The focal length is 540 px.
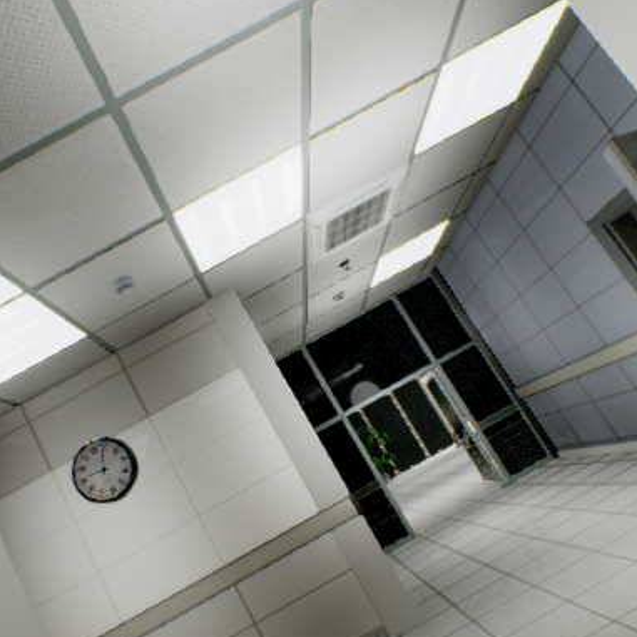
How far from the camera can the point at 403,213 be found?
18.9ft

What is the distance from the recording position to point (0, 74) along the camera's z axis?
6.78ft

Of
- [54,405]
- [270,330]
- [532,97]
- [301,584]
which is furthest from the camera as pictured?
[270,330]

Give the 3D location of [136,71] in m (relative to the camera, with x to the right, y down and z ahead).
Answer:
(-0.80, -1.05, 2.43)

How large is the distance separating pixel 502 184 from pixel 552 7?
2213 millimetres

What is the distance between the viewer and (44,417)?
181 inches

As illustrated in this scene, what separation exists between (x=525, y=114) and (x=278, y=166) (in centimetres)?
275

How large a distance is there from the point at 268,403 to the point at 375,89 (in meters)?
2.53

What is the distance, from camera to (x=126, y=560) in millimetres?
4225

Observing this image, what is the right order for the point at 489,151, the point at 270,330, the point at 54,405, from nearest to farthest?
1. the point at 54,405
2. the point at 489,151
3. the point at 270,330

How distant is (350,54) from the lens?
317cm

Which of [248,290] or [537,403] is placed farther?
[537,403]

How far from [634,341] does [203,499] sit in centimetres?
417

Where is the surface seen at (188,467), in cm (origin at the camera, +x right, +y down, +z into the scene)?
(-116, 132, 449)

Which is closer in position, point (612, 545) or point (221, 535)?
point (612, 545)

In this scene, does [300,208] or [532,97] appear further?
[532,97]

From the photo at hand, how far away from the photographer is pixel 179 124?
9.34 ft

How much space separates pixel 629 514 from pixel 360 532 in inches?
81.3

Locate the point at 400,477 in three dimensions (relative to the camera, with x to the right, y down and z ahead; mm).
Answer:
(2856, 5733, 18782)

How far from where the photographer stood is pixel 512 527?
5.48 meters

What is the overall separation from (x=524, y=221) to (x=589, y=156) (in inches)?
47.9

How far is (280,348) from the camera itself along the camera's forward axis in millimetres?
7823

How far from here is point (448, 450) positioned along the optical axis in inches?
744
